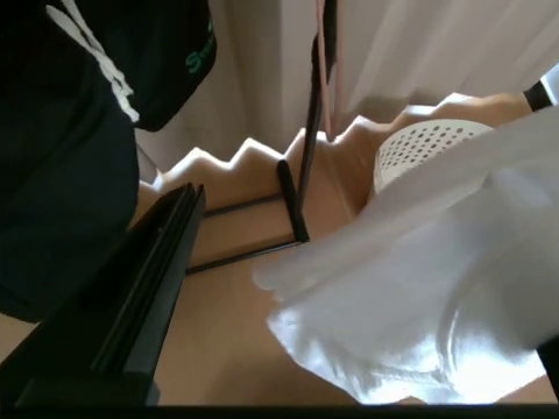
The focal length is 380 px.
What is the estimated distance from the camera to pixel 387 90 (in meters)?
1.154

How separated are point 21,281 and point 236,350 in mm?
753

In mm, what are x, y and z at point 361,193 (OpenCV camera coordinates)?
(284, -55, 1311)

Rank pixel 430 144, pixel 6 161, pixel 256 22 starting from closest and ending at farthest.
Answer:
pixel 6 161 < pixel 256 22 < pixel 430 144

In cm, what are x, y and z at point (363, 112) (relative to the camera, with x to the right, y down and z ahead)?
(27.8, -32.2, 124.7)

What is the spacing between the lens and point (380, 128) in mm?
1382

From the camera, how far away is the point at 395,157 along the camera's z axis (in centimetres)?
118.9

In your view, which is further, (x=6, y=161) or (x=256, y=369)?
(x=256, y=369)

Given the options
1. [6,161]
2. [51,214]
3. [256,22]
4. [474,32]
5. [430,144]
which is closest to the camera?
[6,161]

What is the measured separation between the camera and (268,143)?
128.0 centimetres

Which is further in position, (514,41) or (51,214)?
(514,41)

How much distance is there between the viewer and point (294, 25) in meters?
0.765

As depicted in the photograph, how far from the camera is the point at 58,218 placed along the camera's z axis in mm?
505

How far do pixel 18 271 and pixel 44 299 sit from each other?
0.088 meters

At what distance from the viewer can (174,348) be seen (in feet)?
3.754

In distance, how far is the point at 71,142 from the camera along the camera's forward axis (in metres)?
0.492

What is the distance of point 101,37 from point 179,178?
0.890m

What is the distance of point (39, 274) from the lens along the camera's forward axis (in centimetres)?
51.5

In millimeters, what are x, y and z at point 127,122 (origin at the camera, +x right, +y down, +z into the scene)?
(-204, -117, 534)

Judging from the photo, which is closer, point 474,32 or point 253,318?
point 474,32

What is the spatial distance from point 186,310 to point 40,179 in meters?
0.779

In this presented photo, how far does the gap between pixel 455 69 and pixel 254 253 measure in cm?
84.6

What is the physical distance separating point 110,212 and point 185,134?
0.598m
